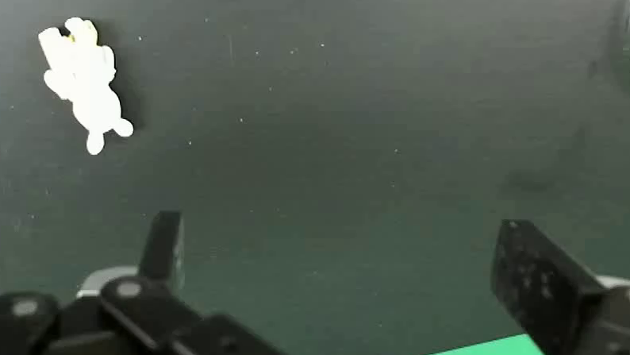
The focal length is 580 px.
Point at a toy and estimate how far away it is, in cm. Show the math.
Location: (82, 62)
Edges: (56, 27), (117, 134)
Span in pixels = √((117 − 56)² + (134 − 27)²) = 123 px
Real span ≈ 8.8 cm
Depth = focal length × real span / span in pixels = 580 × 8.8 / 123 = 41.5 cm
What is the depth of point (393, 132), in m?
0.492
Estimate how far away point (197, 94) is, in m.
0.454
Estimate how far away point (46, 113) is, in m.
0.452
